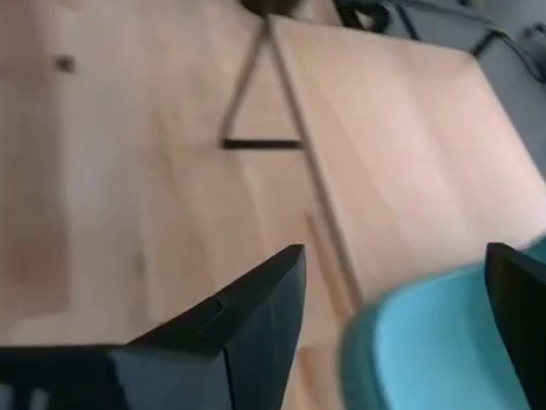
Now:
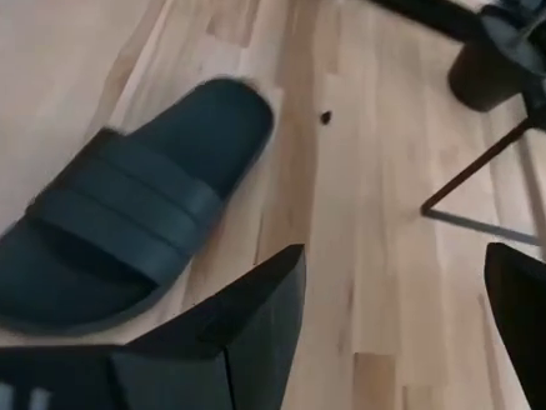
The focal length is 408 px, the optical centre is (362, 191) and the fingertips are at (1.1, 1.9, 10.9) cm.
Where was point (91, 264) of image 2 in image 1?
out of view
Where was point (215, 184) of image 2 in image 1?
out of view
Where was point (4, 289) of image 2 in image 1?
out of view
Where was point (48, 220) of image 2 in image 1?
out of view
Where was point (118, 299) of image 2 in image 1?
out of view
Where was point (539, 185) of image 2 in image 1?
[290, 79]
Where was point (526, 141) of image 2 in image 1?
[273, 31]
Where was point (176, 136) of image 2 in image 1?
out of view
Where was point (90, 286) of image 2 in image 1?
out of view
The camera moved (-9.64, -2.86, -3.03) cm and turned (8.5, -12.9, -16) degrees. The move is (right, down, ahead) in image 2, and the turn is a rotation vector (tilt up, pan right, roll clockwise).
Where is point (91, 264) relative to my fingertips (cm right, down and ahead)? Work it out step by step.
Same point in image 1: out of view, so can't triangulate
Estimated depth ≈ 24.7 cm
Right of the camera ≈ -16.6 cm
Down from the camera ≈ 4.5 cm
Offset = (right, down, depth) − fingertips = (-16.6, 4.5, 24.7) − (1.1, 1.9, 10.9) = (-17.7, 2.6, 13.8) cm
Between the fingers? no
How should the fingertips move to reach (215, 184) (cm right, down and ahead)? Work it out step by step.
Same point in image 1: out of view, so can't triangulate
Estimated depth ≈ 29.6 cm
Right of the camera = (x − centre x) × depth ÷ focal length = (215 − 362) × 29.6 ÷ 408 = -10.7 cm
Down from the camera = (y − centre y) × depth ÷ focal length = (184 − 191) × 29.6 ÷ 408 = -0.5 cm
Offset = (right, down, depth) − fingertips = (-10.7, -0.5, 29.6) − (1.1, 1.9, 10.9) = (-11.8, -2.4, 18.7) cm
Between the fingers? no
